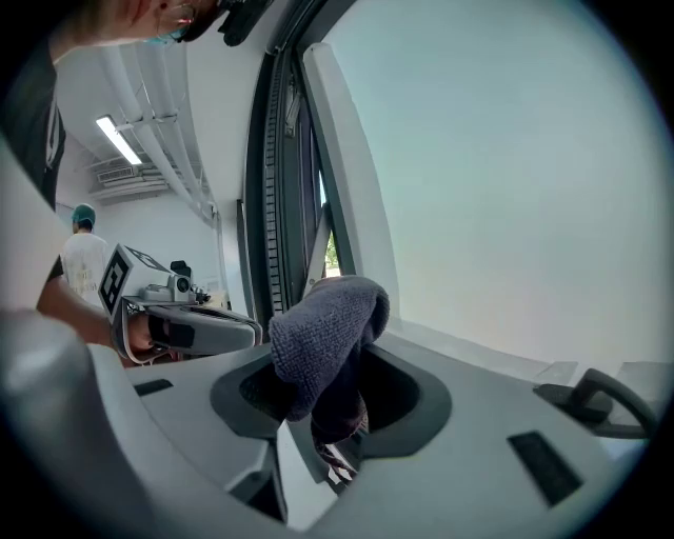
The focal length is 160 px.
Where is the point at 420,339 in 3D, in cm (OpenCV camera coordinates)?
(15.1, 13.1, 24.4)

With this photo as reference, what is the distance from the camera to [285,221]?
0.251 meters

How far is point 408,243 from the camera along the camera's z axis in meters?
0.231

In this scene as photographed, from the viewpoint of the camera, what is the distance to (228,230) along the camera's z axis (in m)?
2.590

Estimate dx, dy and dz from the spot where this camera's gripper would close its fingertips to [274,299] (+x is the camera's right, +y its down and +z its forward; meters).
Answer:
(-0.094, 0.005, 0.148)

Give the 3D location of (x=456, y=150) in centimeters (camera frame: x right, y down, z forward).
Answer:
(14.6, -13.8, 13.7)

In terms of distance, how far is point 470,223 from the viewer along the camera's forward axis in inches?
6.03

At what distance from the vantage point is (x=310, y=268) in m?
0.292

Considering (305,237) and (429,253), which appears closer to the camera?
(429,253)

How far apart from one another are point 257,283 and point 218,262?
387.0 centimetres

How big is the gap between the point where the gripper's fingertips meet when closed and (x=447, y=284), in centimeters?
18.8

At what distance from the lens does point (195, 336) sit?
0.096m

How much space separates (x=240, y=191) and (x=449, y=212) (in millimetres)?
1930

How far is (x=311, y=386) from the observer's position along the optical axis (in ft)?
0.201

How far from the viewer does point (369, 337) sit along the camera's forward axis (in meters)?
0.092

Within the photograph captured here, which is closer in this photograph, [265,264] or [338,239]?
[265,264]

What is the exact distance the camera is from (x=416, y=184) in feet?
0.638

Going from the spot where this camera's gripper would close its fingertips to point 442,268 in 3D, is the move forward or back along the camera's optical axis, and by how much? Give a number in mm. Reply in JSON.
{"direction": "forward", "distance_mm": 89}

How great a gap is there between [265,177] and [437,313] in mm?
352

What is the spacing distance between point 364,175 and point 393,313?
259 millimetres

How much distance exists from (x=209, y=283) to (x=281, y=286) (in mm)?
3955

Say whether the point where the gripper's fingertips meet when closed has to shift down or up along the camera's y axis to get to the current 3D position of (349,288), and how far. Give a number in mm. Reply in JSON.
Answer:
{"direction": "up", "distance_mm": 40}

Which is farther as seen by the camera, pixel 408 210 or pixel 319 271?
pixel 319 271

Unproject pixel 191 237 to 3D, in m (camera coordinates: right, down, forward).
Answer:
(-3.075, -0.594, 2.704)

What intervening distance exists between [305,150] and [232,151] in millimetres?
1012
